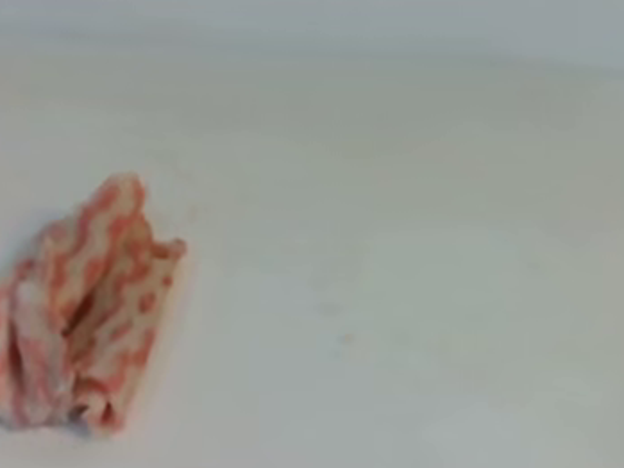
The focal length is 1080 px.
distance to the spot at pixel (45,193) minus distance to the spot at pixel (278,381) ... 0.091 metres
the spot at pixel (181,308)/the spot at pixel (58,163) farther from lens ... the spot at pixel (58,163)
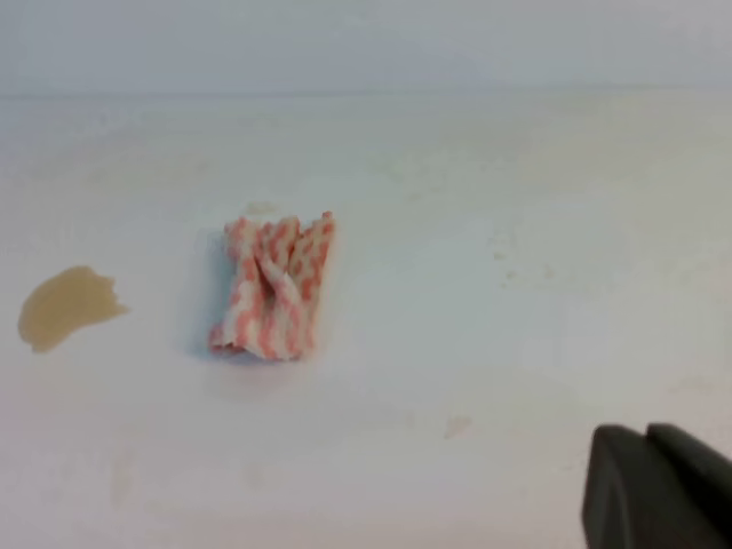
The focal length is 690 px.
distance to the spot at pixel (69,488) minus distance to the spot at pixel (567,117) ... -0.220 metres
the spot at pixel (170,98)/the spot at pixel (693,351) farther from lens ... the spot at pixel (170,98)
